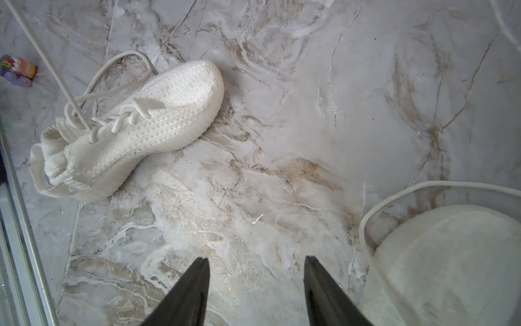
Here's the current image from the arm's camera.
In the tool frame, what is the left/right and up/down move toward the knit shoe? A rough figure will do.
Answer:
Jog 177 mm to the left and 8 mm up.
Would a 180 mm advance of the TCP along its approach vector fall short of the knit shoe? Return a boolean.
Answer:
false
